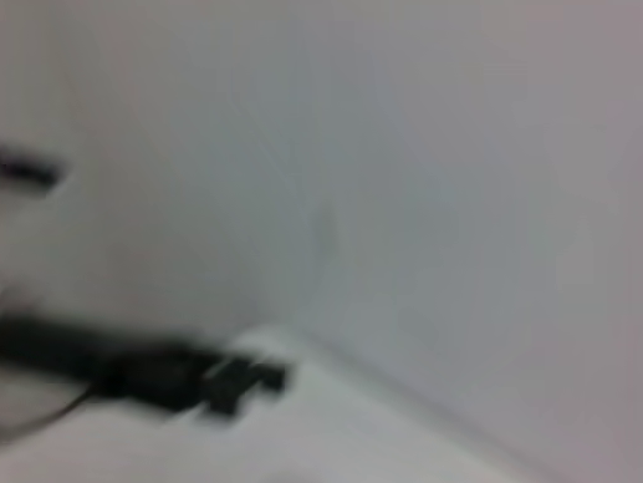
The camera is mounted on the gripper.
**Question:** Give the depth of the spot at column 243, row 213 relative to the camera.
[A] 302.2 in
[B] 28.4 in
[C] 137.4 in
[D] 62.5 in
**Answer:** [B] 28.4 in

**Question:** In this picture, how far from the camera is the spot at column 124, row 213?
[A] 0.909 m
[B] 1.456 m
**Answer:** [A] 0.909 m

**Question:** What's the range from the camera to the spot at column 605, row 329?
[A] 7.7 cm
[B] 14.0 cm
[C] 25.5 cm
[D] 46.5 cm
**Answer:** [D] 46.5 cm

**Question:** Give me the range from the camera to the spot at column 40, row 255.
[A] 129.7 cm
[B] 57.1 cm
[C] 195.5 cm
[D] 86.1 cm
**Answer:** [D] 86.1 cm

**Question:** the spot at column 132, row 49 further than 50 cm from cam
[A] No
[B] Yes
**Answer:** [B] Yes

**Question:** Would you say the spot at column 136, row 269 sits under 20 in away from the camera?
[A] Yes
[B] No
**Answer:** [B] No

